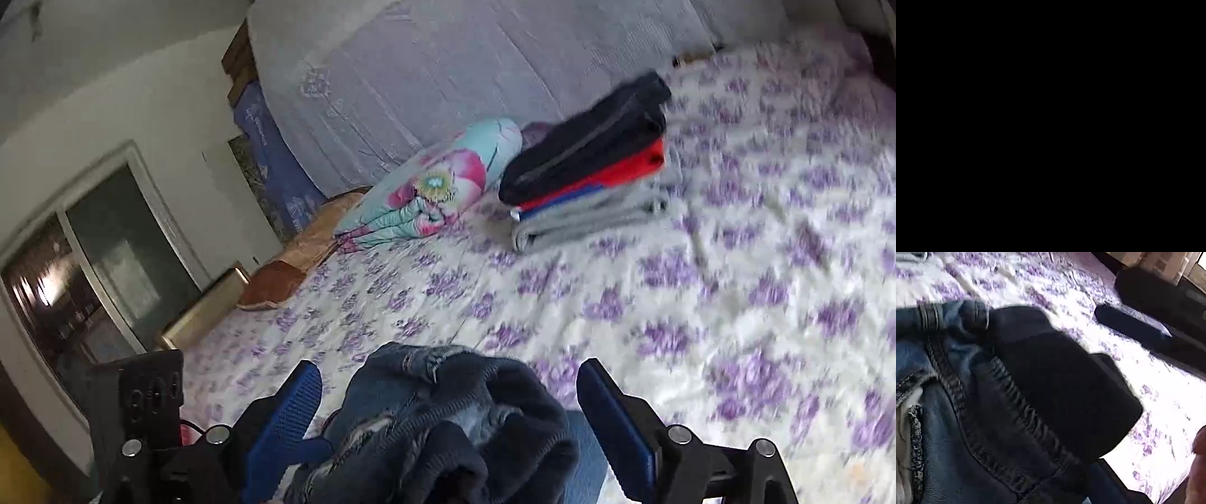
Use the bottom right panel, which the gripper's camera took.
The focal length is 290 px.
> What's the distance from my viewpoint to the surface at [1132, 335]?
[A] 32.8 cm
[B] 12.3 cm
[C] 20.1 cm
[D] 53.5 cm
C
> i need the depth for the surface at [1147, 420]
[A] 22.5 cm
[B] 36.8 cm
B
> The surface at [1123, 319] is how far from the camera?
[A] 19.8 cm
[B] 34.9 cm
A
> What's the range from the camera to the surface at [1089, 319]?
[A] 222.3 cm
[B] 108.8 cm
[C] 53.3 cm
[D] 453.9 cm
C
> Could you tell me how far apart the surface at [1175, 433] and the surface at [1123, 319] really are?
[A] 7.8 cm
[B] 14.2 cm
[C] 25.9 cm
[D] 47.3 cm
C
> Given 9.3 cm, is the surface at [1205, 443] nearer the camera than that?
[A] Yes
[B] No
B
